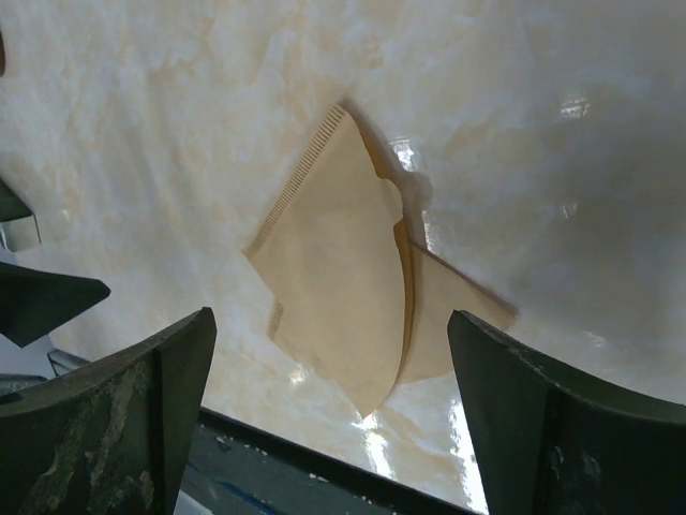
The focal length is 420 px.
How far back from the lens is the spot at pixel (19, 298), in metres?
approximately 0.275m
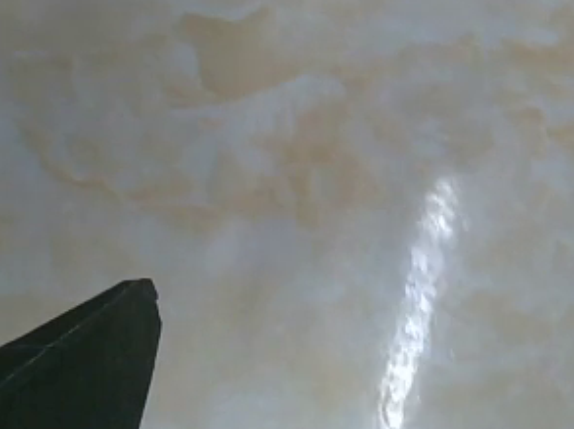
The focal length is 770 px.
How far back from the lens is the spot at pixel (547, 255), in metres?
approximately 0.277m
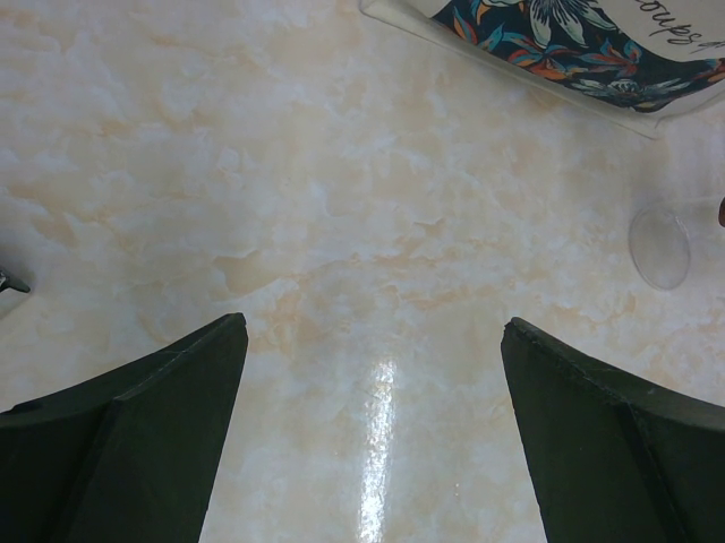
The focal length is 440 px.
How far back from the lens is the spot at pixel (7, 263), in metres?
approximately 0.250m
